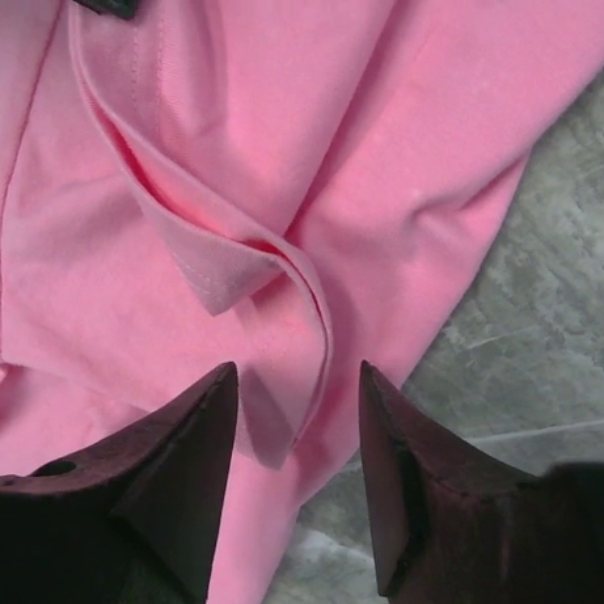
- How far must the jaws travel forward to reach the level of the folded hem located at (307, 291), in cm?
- 1.4 cm
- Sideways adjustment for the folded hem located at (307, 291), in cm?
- 0.3 cm right
